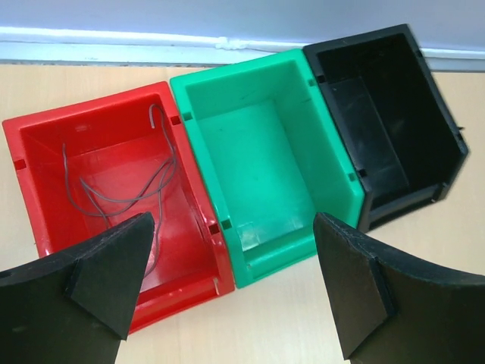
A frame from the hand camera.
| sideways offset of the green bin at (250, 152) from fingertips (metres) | 0.012 right |
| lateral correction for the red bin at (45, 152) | left |
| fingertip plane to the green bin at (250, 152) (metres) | 0.143 |
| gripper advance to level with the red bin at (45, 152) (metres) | 0.091 |
